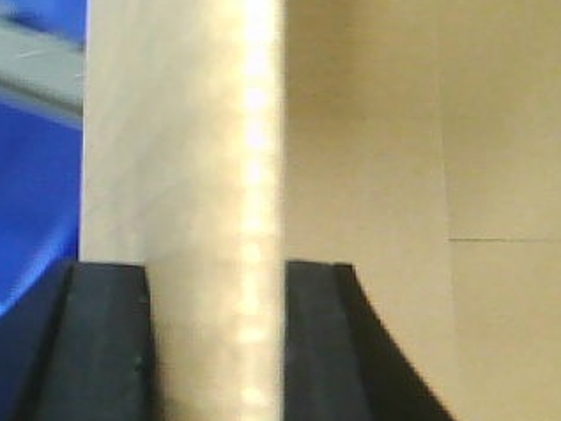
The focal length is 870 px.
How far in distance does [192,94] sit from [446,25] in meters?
0.277

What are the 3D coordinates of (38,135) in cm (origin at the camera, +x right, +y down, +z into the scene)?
(-34.3, -10.5, 120.5)

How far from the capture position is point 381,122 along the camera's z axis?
333mm

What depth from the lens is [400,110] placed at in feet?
1.106

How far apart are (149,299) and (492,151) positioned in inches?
10.66

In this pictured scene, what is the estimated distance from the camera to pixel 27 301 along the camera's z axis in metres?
0.100

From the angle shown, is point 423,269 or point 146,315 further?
point 423,269

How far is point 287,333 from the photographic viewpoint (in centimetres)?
9.5

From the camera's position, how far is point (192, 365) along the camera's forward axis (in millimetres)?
90

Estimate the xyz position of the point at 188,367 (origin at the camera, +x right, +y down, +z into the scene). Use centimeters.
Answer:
(-0.9, 1.6, 9.1)

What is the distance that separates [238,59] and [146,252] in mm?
33

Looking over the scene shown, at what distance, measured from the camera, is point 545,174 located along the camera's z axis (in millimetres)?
359

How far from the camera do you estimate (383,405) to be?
87 millimetres

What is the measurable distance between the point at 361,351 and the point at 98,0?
0.103 metres

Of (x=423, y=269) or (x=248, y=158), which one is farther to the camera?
(x=423, y=269)

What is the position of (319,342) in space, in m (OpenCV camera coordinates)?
(0.004, 0.014, 0.094)

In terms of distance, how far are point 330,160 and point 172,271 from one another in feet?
0.751

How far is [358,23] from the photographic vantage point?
0.336 metres

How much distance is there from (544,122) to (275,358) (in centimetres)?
30.0

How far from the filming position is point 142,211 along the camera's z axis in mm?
114

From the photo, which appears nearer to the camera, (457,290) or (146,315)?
(146,315)
